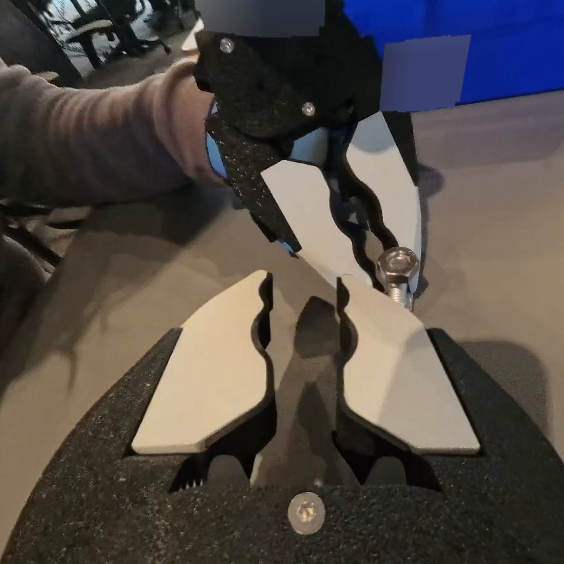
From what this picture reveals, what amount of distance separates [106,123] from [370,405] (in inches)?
11.25

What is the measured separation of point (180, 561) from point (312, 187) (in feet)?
0.465

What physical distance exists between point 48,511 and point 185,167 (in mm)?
211

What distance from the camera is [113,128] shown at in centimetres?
25.7

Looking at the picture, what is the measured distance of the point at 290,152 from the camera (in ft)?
0.508

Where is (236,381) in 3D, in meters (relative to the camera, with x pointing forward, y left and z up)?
(0.076, 0.010, -0.025)

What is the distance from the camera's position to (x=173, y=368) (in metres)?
0.081

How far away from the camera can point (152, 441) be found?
6.4 cm

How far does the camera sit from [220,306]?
104 mm

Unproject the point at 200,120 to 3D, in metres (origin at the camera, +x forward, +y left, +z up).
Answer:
(0.201, 0.048, 0.098)

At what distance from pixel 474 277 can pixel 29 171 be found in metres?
0.375

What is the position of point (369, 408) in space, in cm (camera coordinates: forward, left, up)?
(6.6, -2.0, -2.8)

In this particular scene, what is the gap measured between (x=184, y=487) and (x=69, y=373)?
0.645 feet

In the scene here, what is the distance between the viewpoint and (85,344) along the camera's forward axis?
0.226 meters

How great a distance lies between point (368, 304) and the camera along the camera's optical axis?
10.1cm

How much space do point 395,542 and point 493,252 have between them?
17.8cm

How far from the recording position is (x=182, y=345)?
8.9 centimetres

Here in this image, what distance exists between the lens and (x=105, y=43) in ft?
10.699
